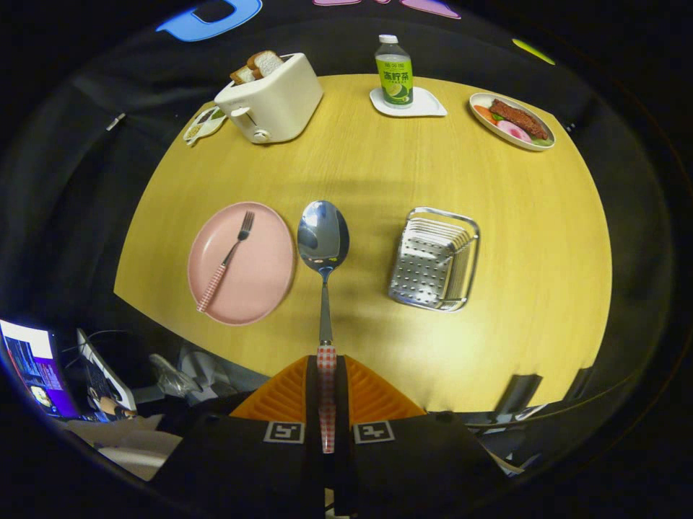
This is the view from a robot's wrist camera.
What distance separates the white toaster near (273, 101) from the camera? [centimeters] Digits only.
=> 28.8
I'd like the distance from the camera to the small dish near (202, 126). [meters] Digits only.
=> 0.487
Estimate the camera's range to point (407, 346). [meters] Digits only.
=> 0.272
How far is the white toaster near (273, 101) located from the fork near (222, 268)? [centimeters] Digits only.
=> 32.5
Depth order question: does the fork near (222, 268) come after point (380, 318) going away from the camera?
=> yes
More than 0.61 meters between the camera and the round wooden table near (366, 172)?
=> no
